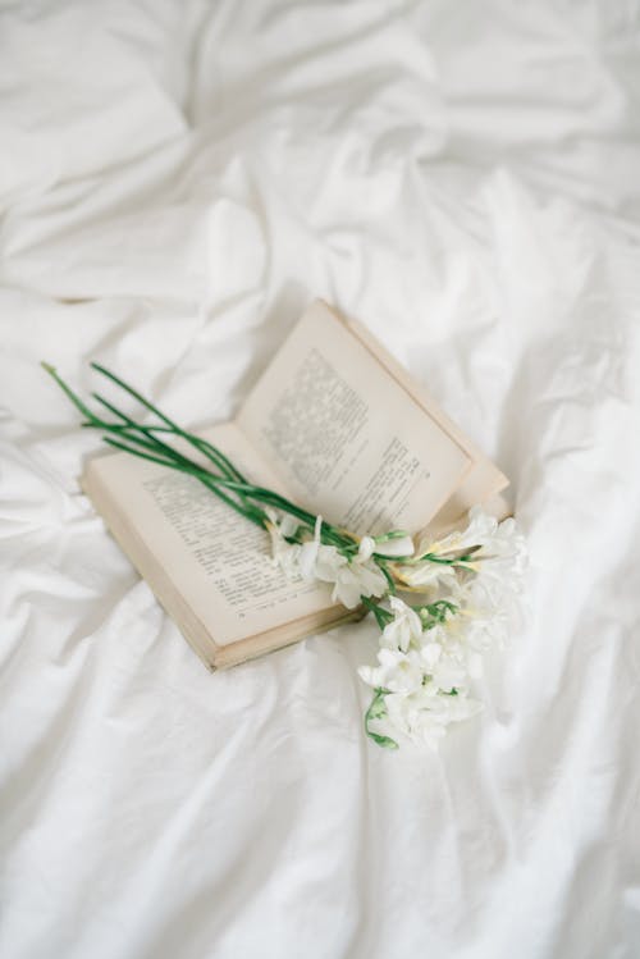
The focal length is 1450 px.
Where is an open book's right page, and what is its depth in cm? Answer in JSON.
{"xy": [350, 433], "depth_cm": 102.3}
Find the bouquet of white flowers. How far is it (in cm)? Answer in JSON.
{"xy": [361, 575], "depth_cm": 93.2}
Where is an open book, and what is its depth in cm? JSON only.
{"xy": [309, 459], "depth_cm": 104.3}
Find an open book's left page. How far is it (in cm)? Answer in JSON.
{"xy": [204, 542], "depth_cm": 99.9}
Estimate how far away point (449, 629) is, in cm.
88.3
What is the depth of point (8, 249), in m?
1.127
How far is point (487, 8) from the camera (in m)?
1.316
